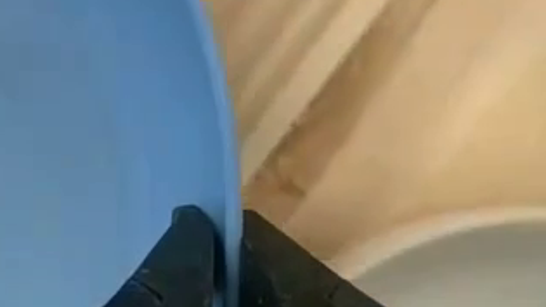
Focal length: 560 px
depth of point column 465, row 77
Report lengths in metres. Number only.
0.161
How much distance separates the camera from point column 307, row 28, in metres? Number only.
0.141
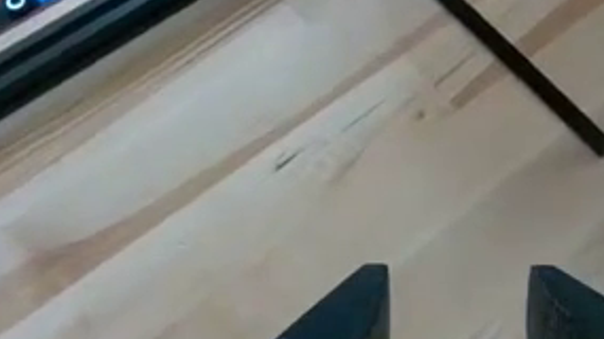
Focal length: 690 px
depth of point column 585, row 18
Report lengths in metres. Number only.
0.369
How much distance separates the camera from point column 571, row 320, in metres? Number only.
0.080
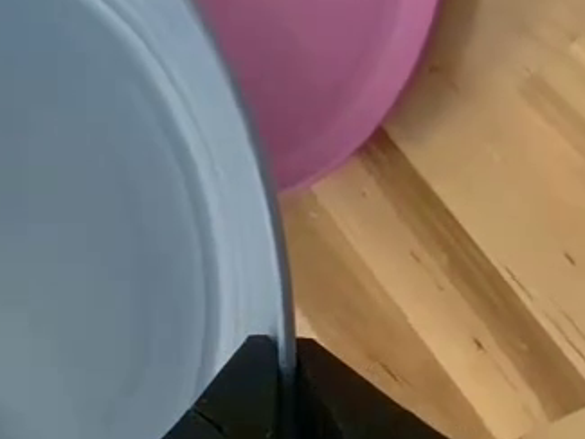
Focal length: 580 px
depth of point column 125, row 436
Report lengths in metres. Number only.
0.133
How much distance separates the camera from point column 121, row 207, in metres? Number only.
0.129
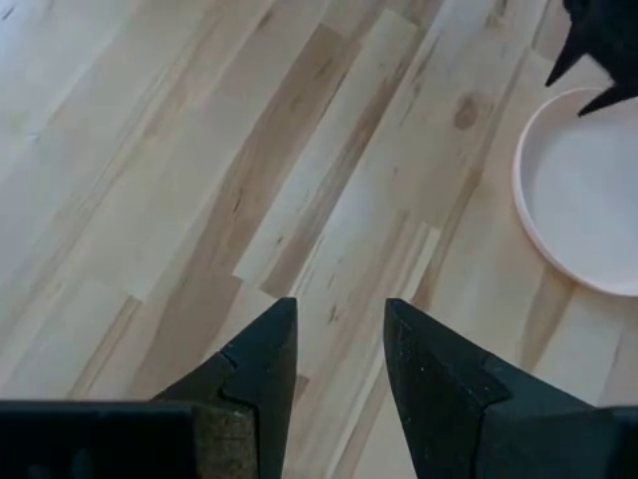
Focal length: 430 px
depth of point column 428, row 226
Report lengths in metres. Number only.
0.357
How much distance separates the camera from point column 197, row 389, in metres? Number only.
0.061
